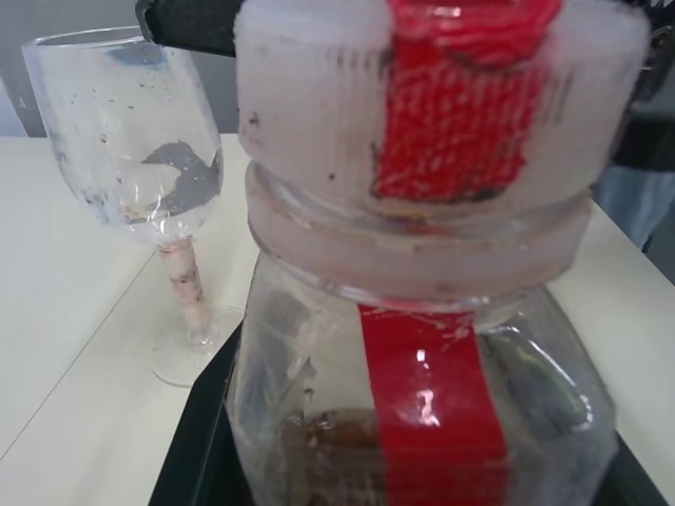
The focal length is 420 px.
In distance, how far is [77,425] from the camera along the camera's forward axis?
0.251m

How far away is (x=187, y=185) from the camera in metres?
0.191

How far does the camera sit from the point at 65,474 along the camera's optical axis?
22.6 centimetres

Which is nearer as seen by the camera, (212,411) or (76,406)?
(212,411)

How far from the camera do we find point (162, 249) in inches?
8.53

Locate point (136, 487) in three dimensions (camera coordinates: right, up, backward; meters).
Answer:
(-0.108, -0.126, -0.218)

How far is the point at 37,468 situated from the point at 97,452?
3.2 cm

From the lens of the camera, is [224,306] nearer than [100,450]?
No

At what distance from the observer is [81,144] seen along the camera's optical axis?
166mm

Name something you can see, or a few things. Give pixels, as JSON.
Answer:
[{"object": "wine glass", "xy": [127, 158]}]

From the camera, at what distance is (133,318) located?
1.068 feet

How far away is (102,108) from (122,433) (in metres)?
0.187

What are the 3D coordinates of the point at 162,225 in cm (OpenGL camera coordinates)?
(-8.3, 1.2, -19.5)

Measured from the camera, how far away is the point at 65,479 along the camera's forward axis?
0.225m

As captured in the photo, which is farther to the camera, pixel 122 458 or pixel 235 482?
pixel 122 458

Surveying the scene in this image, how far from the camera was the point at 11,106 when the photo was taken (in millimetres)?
799

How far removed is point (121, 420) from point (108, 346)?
0.072m

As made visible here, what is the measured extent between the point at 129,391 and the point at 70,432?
3.8 cm
